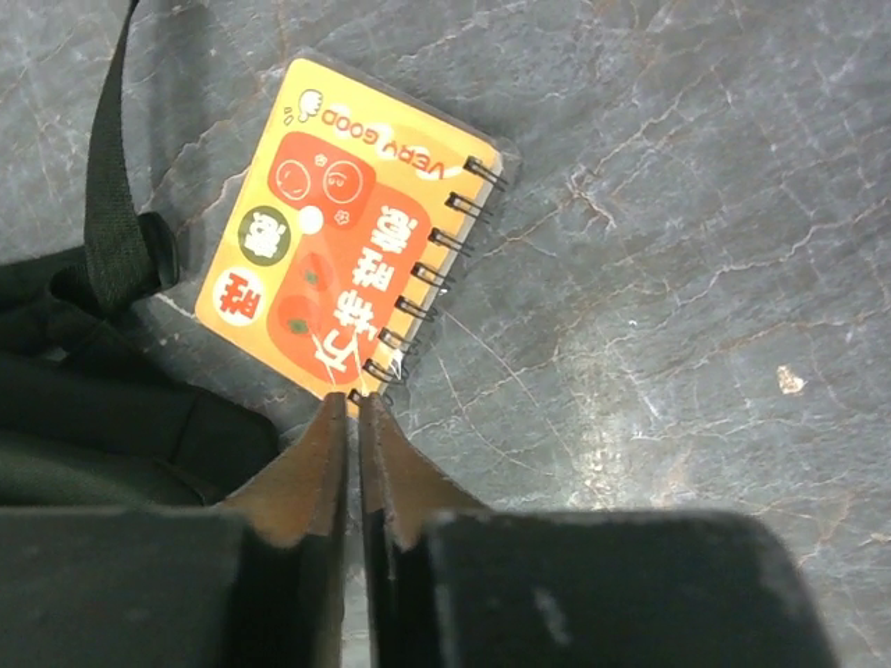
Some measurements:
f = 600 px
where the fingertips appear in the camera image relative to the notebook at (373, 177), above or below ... below
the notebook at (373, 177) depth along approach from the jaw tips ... 8.8 cm
